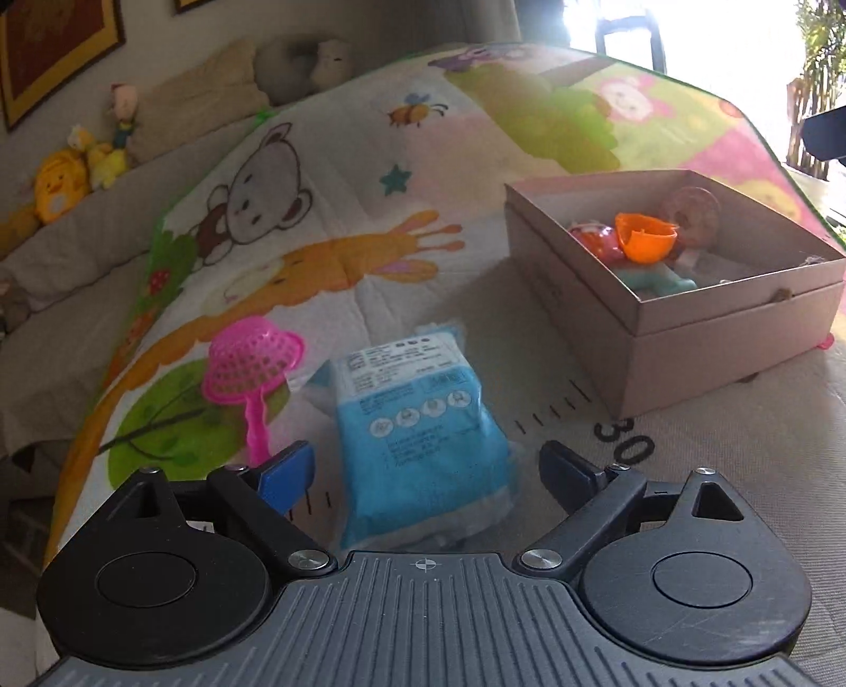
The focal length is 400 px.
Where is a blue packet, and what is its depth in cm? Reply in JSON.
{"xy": [430, 473], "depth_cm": 13.6}
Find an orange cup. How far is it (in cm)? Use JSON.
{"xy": [647, 239], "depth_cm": 24.2}
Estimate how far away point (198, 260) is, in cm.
60.0
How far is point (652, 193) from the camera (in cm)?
30.3
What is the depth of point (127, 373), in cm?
32.4
